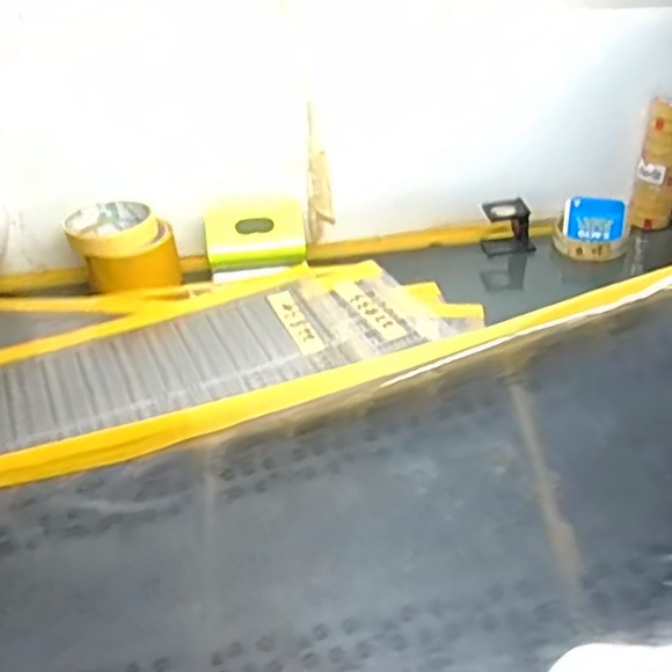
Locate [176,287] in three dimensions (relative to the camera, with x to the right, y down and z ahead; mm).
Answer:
(-156, -49, 776)

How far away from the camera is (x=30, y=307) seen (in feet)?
2.572

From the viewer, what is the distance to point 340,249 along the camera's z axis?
87.7 centimetres

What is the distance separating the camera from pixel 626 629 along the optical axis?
1.066ft

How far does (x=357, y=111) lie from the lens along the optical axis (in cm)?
110.7

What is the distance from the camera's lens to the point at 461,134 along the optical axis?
106.1 cm

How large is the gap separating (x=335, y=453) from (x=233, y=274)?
39.7cm

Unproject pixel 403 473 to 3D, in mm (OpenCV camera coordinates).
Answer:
(40, 75, 401)

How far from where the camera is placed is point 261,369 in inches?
25.44

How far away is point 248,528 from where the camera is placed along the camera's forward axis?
42.0 centimetres

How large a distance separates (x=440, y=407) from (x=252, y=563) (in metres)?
0.133

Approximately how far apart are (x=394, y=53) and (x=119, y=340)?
0.594 meters

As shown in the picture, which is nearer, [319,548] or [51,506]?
[319,548]

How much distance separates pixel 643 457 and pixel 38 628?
1.102 feet

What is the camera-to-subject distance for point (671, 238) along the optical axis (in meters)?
0.906

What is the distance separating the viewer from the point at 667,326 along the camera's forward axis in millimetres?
356

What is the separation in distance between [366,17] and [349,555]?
83.5cm

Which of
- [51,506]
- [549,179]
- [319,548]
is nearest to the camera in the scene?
[319,548]

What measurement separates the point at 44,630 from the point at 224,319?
0.351 metres

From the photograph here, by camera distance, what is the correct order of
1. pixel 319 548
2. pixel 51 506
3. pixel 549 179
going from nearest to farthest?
1. pixel 319 548
2. pixel 51 506
3. pixel 549 179

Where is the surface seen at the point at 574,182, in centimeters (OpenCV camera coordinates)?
(32.8, -20.9, 96.9)
